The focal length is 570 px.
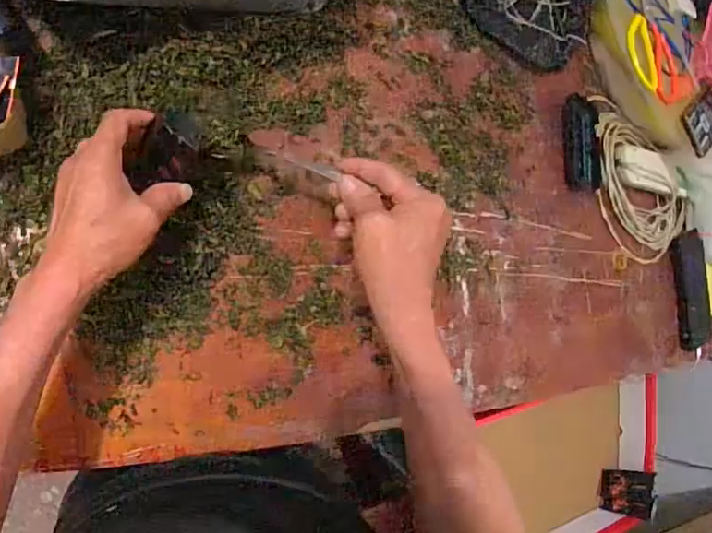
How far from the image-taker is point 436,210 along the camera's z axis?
407 millimetres

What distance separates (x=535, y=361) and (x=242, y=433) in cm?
34.2

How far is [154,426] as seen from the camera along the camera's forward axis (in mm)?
467

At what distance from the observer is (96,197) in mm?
342

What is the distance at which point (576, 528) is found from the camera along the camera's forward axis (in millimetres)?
938

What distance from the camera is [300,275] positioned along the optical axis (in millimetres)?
522

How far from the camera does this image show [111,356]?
45.3cm

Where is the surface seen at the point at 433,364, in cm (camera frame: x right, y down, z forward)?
(5.6, 6.5, 38.9)

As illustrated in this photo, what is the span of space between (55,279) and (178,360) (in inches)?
6.96

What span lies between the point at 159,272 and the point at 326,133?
0.684 feet

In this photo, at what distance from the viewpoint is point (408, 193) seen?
405mm

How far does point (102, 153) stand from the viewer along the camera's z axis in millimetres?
352

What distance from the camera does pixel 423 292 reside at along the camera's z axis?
15.58 inches

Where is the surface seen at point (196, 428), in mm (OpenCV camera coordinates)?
(-141, 146, 480)

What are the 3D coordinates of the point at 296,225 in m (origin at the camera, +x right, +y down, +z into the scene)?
(-0.054, -0.037, 0.523)
